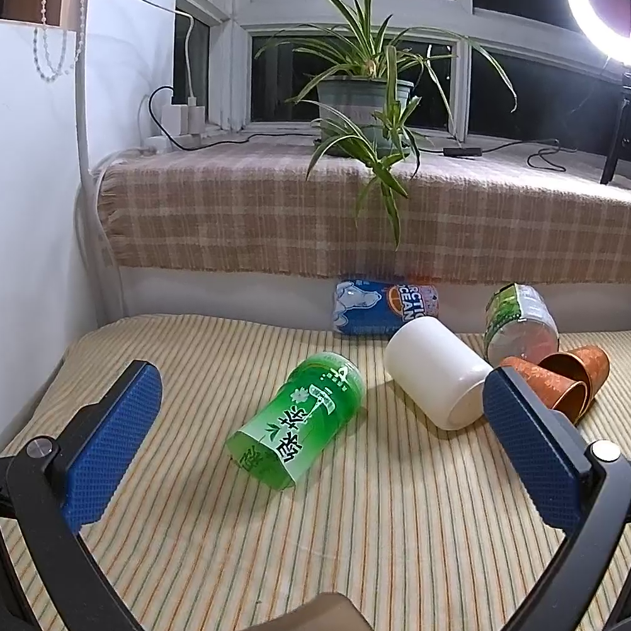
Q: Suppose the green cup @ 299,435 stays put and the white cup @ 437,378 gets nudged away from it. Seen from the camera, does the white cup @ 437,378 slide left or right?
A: right
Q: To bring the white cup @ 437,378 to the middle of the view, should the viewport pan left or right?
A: right
